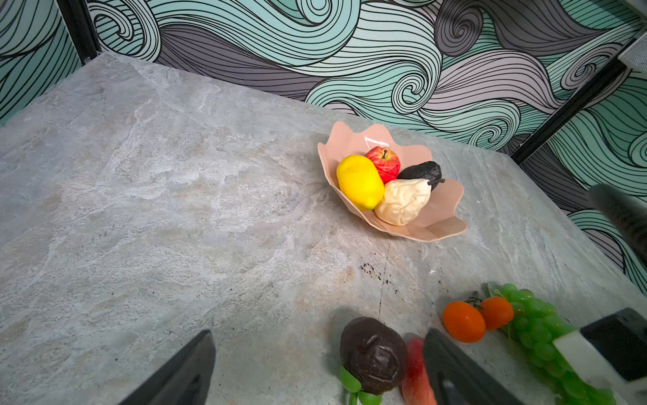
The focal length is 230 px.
After spinning the image half a turn, is the dark avocado at <425, 170> on the left-hand side?
Answer: yes
From which side should air be blown at the peach-pink fruit bowl at <436, 224> to move it toward the photo's middle, left or right?
Answer: right
